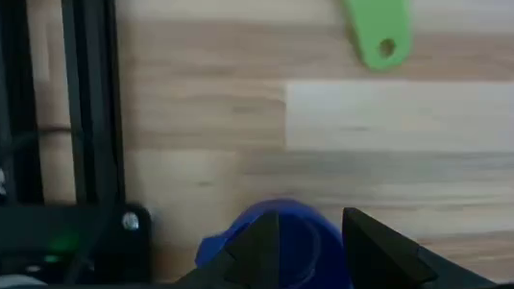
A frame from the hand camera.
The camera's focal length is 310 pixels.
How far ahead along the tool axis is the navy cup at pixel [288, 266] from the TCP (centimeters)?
5.4
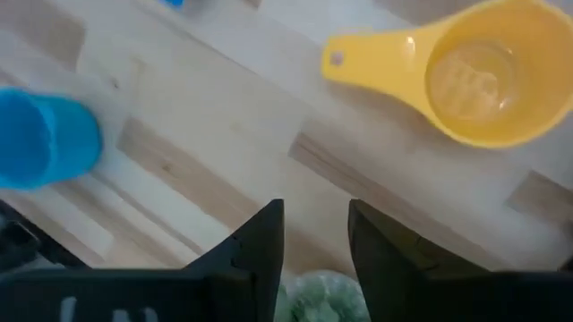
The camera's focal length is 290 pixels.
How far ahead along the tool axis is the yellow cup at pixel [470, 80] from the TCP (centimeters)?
11.4
